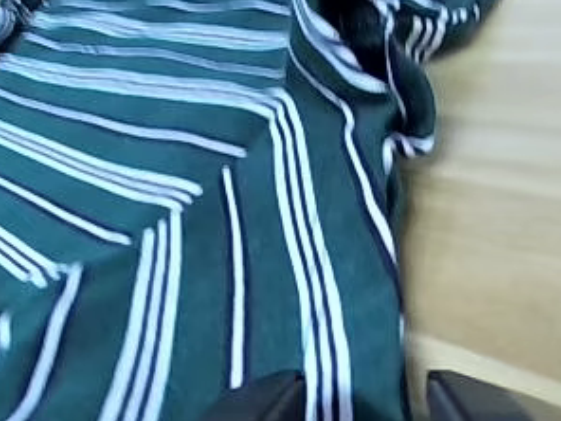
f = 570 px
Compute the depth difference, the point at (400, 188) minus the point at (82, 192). -6.7 centimeters.
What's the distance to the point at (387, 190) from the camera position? 13.7 centimeters.
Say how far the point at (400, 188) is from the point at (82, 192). 11.4 centimeters.
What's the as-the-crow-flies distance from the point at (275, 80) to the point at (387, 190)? 7.6 centimeters.
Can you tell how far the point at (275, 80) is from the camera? 20.0 centimeters.
